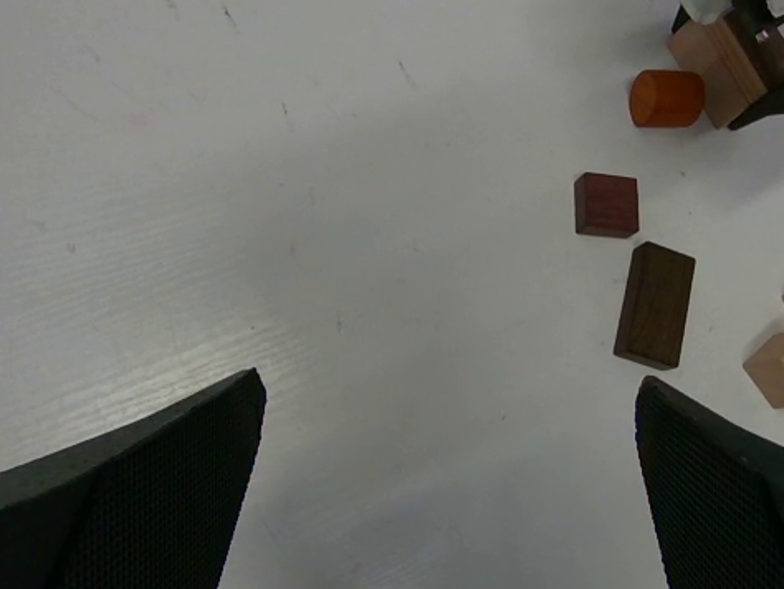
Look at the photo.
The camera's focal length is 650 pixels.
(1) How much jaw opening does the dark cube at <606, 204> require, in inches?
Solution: 1.3 inches.
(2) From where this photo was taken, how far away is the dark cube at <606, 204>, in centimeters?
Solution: 32.7 centimeters.
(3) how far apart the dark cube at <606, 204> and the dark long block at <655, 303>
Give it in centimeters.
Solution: 5.6 centimeters.
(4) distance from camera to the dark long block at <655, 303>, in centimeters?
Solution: 32.1 centimeters.
